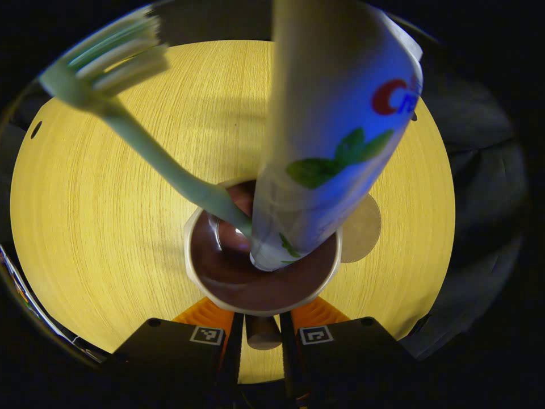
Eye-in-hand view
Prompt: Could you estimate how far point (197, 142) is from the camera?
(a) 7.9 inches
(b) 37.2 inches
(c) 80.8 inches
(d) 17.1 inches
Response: (a) 7.9 inches

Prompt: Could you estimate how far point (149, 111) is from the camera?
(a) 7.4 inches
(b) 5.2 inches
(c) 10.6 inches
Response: (a) 7.4 inches

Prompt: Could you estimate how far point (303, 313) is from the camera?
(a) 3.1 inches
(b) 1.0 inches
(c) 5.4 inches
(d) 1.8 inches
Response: (a) 3.1 inches

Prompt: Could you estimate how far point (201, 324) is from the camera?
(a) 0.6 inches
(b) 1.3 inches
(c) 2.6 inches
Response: (c) 2.6 inches

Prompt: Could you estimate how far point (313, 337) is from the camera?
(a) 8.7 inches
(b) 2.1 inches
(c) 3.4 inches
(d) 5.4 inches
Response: (b) 2.1 inches

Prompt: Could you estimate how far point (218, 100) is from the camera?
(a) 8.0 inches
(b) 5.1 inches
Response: (a) 8.0 inches

